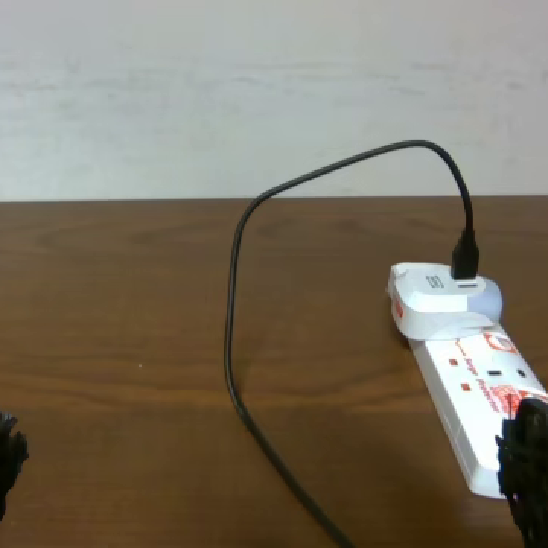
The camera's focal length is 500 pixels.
If the camera had to face the white adapter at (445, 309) squarely, which way would it rotate, left or right?
right
Suppose the picture is shown in a mirror. Does the black plug then appear on the right?
no
Which side edge of the frame is the black plug closest to: right or left?
right
Is the gripper's horizontal pixel coordinate smaller or larger than the white adapter's, when x is measured from the right edge of the camera image?
larger
